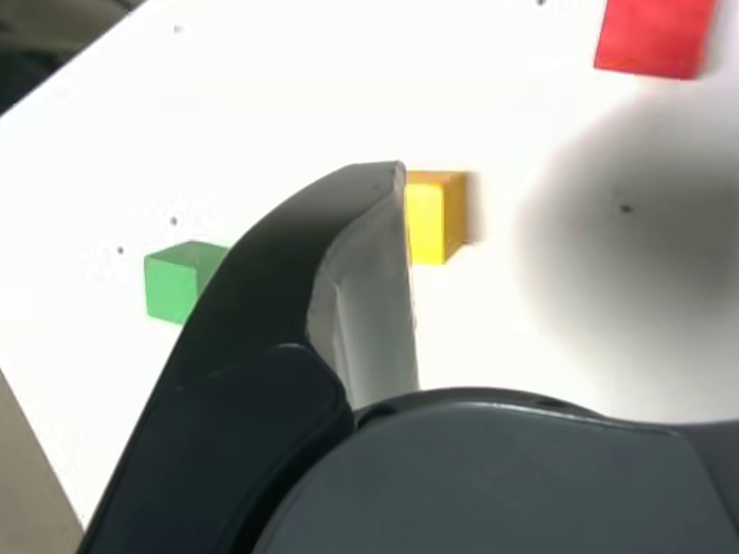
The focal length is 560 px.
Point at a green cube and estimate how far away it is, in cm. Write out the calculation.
Location: (178, 272)
Opposite edges: (150, 314), (194, 241)
Span in the image = sqrt((194 - 150)^2 + (314 - 241)^2) = 85 px
Actual span ≈ 5.2 cm
Distance from the camera = focal length * actual span / span in the image = 560 * 5.2 / 85 = 34.3 cm
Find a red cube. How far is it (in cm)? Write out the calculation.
Location: (657, 20)
Opposite edges: (605, 11), (709, 26)
Span in the image = sqrt((709 - 605)^2 + (26 - 11)^2) = 105 px
Actual span ≈ 3.8 cm
Distance from the camera = focal length * actual span / span in the image = 560 * 3.8 / 105 = 20.3 cm
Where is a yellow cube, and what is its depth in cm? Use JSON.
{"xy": [437, 193], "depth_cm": 26.4}
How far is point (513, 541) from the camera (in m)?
0.051
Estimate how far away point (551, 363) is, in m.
0.300
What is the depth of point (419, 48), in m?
0.289
